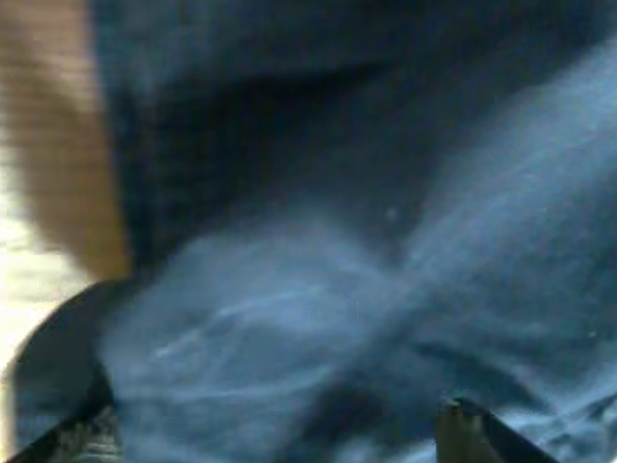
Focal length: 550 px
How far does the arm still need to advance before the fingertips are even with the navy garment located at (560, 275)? approx. 5.5cm
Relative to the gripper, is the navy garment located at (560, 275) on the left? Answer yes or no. no
